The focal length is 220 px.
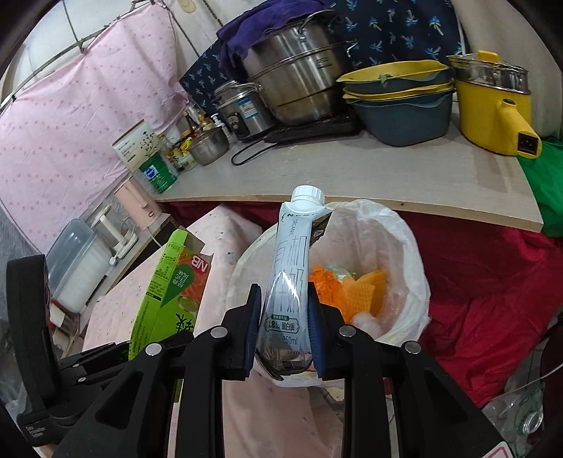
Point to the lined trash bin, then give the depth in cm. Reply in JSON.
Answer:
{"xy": [397, 246], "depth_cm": 23.9}

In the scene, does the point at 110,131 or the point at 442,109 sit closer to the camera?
the point at 442,109

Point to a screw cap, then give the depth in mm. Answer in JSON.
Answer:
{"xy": [308, 193], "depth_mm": 169}

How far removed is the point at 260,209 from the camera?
548 millimetres

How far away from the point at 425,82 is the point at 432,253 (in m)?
0.338

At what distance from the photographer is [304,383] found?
0.161m

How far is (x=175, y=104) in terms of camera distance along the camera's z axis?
1053 mm

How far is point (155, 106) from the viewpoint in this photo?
947 millimetres

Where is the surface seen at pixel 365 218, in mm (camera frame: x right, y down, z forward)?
(110, -25, 279)

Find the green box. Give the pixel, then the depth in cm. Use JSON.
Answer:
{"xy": [175, 282], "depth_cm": 18.2}

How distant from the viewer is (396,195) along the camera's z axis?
0.264m

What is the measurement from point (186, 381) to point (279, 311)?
60 millimetres

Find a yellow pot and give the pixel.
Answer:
[493, 102]

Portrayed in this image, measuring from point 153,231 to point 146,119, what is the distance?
0.722 meters

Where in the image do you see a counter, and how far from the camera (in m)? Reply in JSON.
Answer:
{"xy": [352, 175], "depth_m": 0.339}

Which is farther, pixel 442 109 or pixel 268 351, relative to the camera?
pixel 442 109

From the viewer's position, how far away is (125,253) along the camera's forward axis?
0.795 metres

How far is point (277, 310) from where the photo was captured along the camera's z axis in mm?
104

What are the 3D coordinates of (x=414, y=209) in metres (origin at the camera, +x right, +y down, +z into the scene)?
(0.169, -0.036, 0.244)

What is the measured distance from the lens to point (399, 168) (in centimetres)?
29.9

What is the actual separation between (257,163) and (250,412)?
0.553m
